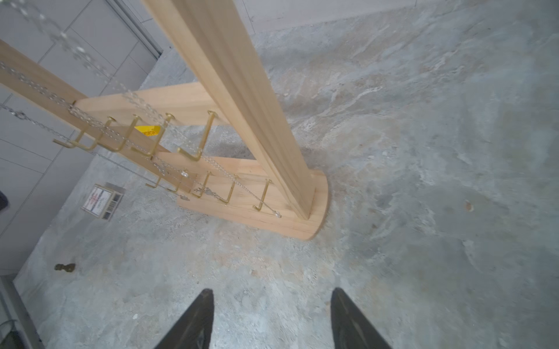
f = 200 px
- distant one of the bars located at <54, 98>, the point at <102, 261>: the point at <102, 261>
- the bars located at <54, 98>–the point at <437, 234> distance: 0.390m
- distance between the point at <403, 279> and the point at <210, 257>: 0.243m
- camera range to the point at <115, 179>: 0.475m
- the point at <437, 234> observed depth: 0.201m
